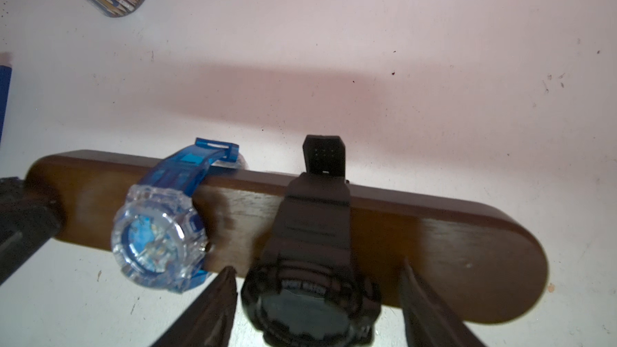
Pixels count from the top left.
In this picture, the blue watch at [157, 244] is left of the gripper or right?
=> left
The stand at [447, 244]: lateral and vertical shift needed to align the TCP?
=> right: 5.0 centimeters, up: 1.5 centimeters
Please report the distance between the fingertips and the black watch at [308, 305].
=> 1.9 centimeters
Camera distance of the stand at [447, 244]?
=> 9.1 centimeters
How far does the blue watch at [157, 244] lie from the point of view of this shot?
=> 9.3 centimeters
